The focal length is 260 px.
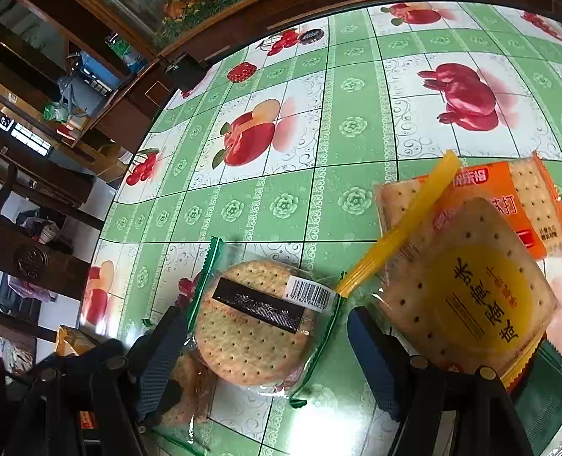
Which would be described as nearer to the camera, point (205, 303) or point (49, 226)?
point (205, 303)

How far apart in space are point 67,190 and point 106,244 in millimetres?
3483

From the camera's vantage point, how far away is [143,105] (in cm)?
109.2

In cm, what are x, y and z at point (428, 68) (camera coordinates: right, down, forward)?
(13.5, -14.5, 17.5)

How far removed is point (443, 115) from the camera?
153 millimetres

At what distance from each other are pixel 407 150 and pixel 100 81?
1660 millimetres

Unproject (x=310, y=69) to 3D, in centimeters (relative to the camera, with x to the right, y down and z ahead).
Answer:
(3.5, -17.5, 24.8)

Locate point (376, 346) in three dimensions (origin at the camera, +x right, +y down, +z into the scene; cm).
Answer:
(3.5, 4.2, 8.3)

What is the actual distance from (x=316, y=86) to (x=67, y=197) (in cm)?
374.8

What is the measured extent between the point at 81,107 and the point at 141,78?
49.2cm

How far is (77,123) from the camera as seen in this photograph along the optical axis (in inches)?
47.79

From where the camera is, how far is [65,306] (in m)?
2.019

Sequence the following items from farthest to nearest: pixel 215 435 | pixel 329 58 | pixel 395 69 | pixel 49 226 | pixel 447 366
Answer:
pixel 49 226
pixel 329 58
pixel 395 69
pixel 215 435
pixel 447 366

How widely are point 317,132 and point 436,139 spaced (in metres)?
0.095

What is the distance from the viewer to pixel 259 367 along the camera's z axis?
0.122m

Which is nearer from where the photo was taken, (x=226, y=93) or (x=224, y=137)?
(x=224, y=137)

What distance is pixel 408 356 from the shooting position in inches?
2.98

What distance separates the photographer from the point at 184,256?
0.717 ft

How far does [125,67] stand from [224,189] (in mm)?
1366

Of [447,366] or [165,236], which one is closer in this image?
[447,366]

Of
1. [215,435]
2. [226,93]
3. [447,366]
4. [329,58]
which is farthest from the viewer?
[226,93]

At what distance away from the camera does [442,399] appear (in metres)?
0.052

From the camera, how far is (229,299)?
145mm
